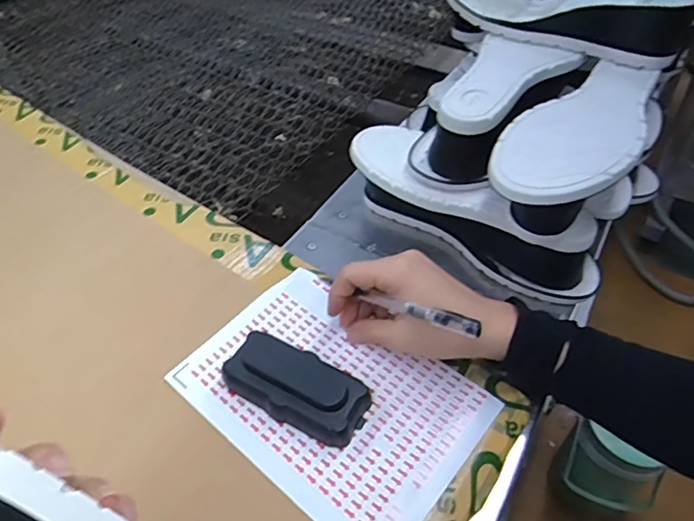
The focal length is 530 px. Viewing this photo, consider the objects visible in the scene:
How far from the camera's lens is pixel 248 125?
68.9 centimetres

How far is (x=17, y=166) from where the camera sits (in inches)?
23.83

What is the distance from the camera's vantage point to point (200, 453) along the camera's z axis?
14.53 inches

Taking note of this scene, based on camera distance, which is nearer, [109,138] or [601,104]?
[601,104]

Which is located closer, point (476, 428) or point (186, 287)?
point (476, 428)

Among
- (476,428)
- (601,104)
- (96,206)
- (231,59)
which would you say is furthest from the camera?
(231,59)

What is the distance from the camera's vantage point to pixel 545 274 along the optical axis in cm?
47.5

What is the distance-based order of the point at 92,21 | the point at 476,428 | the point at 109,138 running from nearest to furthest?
the point at 476,428
the point at 109,138
the point at 92,21

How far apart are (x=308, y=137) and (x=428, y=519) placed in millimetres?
475

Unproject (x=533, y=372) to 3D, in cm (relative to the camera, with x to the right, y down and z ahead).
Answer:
(13.7, 8.2, 39.0)

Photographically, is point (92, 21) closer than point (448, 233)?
No

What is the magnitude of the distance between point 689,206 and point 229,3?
1.34m

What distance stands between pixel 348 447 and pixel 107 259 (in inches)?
11.60

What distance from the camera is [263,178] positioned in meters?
0.62

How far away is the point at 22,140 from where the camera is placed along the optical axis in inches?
25.05

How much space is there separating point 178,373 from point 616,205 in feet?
1.30

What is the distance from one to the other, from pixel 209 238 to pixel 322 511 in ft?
0.91

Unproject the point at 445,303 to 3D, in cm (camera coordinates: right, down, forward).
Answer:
(6.8, 3.0, 37.0)

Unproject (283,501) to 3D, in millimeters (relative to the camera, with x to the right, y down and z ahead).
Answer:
(-41, 156, 347)

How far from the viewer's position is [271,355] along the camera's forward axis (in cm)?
39.7

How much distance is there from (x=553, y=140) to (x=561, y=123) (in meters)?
0.03

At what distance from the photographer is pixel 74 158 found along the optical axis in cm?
61.2

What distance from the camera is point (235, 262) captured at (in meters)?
0.49
